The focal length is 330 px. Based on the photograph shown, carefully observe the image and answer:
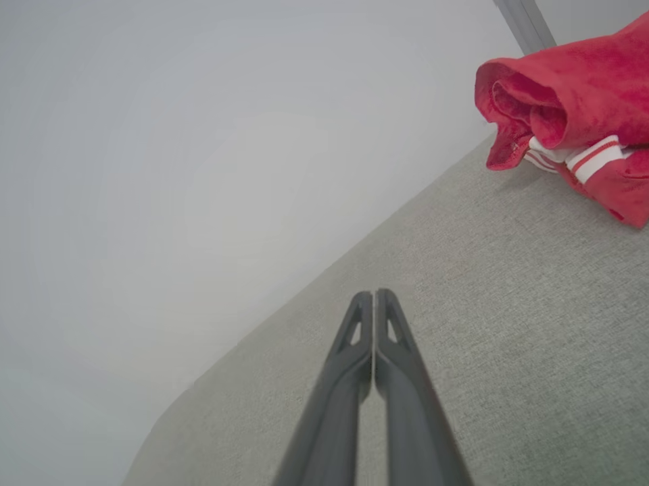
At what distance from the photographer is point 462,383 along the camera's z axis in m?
0.195

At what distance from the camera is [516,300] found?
20.0cm

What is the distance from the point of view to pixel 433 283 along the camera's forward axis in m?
0.268

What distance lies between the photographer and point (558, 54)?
199 mm

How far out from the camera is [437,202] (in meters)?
0.353

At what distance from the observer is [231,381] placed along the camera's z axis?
46.3cm

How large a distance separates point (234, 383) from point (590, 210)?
43.5cm

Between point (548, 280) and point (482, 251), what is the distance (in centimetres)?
6.2

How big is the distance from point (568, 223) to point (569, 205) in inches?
0.66

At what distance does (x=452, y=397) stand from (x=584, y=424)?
7.1 centimetres

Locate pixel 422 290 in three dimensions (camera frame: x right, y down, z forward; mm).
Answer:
(82, 41, 273)

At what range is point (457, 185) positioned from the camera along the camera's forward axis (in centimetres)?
34.3

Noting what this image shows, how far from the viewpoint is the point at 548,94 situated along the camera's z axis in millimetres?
194

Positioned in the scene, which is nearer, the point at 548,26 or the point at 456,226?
the point at 456,226

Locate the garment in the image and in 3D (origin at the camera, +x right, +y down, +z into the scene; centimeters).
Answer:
(637, 102), at (17.7, -8.1, 16.5)

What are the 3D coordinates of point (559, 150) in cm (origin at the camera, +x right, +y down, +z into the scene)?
(14.4, -5.7, 18.9)

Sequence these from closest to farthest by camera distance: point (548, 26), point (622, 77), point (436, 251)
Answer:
1. point (622, 77)
2. point (436, 251)
3. point (548, 26)

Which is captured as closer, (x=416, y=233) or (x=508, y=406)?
(x=508, y=406)
